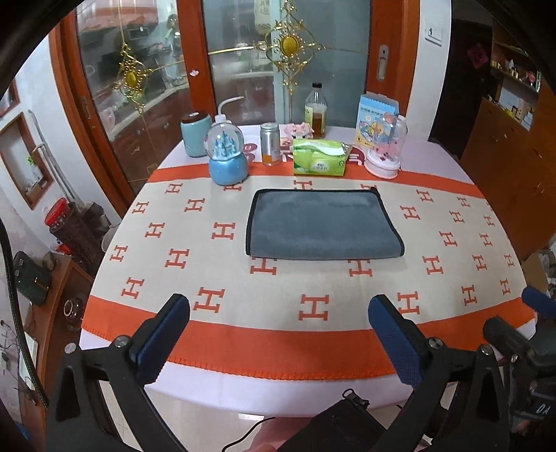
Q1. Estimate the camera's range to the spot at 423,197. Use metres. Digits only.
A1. 0.48

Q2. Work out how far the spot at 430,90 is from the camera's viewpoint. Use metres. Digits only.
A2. 0.55

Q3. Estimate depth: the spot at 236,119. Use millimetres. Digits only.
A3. 799

